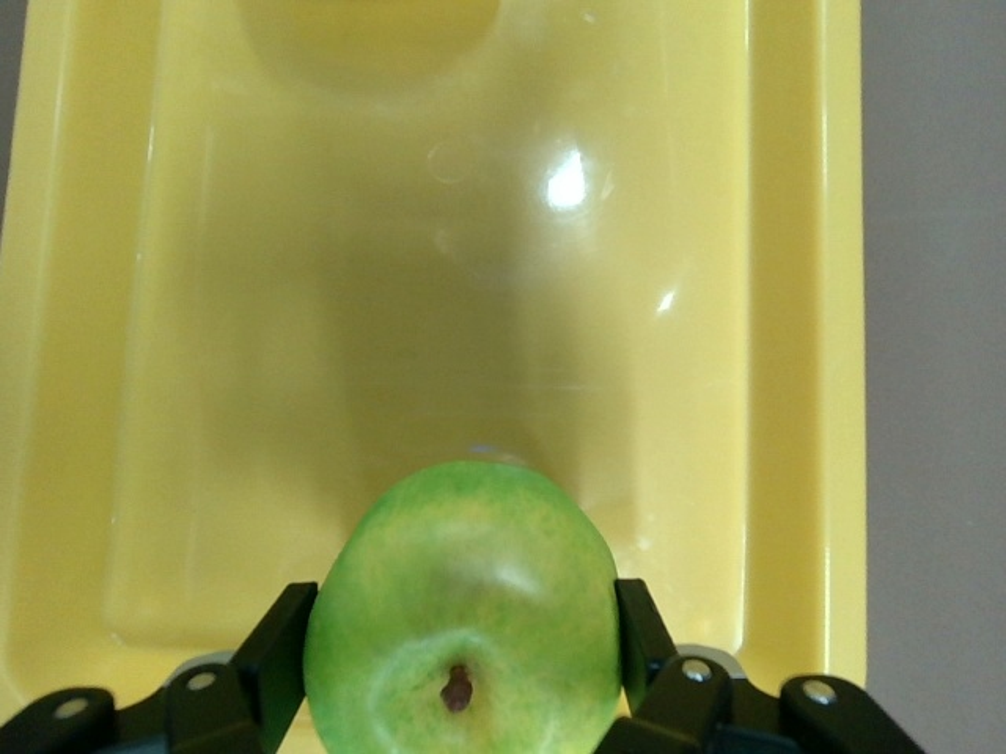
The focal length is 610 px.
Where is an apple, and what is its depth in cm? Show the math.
Location: (464, 621)
Opposite edges: (313, 607), (618, 607)
Size in pixels = 618 - 313 = 305 px
Real size: about 6.9 cm
Depth = focal length * real size / size in pixels = 610 * 6.9 / 305 = 13.8 cm
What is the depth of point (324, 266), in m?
0.21
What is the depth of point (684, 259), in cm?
21.2
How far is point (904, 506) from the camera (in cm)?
21.1
